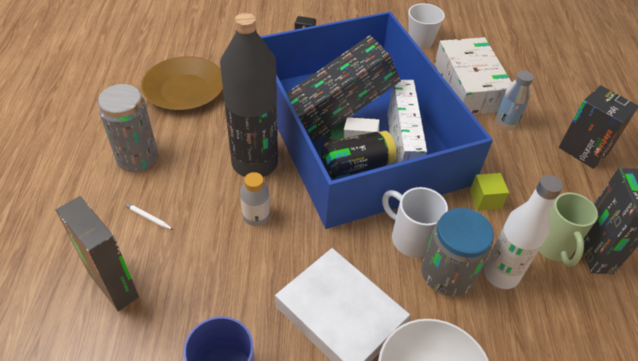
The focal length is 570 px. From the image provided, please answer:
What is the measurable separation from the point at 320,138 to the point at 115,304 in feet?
1.59

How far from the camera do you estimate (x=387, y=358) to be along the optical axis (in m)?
0.80

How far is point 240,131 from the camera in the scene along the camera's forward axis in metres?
0.95

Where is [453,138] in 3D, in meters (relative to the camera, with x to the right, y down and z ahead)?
(0.254, -0.079, 1.075)

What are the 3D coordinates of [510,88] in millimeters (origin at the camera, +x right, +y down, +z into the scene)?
(370, -178, 1095)

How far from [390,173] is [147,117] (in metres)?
0.43

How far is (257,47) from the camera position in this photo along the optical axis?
85.4 centimetres

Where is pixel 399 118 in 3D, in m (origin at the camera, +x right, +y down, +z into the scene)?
(0.146, -0.112, 1.021)

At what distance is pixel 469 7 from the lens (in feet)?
4.71

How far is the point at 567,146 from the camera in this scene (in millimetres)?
1107

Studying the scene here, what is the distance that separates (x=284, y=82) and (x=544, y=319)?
0.69 meters

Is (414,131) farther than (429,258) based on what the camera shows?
Yes

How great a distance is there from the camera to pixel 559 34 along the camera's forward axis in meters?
1.38

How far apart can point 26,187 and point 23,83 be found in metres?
0.29

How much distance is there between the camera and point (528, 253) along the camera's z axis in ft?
2.74

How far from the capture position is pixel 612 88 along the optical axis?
1.25 metres

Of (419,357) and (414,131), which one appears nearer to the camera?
(419,357)

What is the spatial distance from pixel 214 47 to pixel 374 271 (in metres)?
0.67

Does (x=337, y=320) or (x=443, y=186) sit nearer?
(x=337, y=320)

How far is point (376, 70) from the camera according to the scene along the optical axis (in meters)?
1.01

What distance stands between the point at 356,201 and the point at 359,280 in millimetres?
140
